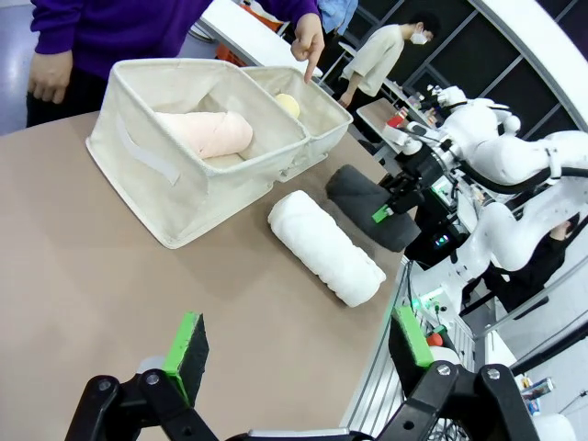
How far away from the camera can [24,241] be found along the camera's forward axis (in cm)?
28.2

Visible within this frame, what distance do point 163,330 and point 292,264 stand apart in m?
0.247

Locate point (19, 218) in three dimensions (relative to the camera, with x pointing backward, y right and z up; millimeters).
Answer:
(-291, -313, 9)

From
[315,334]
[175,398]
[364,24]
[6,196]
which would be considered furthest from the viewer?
[364,24]

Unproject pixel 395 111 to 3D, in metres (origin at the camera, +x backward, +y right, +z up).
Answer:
(-2.445, 0.806, 0.899)

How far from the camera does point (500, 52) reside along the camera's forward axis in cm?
331.3

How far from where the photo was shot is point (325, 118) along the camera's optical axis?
32.42 inches

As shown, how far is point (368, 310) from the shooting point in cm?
57.7

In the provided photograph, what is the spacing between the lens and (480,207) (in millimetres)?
2473

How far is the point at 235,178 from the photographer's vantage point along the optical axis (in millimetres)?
387

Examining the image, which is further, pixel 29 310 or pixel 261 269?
pixel 261 269

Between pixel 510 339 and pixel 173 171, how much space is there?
2930 millimetres

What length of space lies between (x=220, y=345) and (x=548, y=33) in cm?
469.4

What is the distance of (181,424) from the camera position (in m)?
0.074

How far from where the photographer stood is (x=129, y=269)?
0.353 m

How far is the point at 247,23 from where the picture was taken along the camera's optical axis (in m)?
1.420

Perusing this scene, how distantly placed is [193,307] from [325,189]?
0.425m

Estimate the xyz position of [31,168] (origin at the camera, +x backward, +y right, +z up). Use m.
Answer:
(-0.332, -0.336, 0.074)

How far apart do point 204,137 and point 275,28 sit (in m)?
1.910

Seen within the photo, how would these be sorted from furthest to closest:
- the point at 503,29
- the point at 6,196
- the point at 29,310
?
1. the point at 503,29
2. the point at 6,196
3. the point at 29,310

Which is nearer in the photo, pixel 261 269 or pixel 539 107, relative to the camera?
pixel 261 269

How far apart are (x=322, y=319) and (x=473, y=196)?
2509 millimetres

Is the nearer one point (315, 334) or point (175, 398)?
point (175, 398)
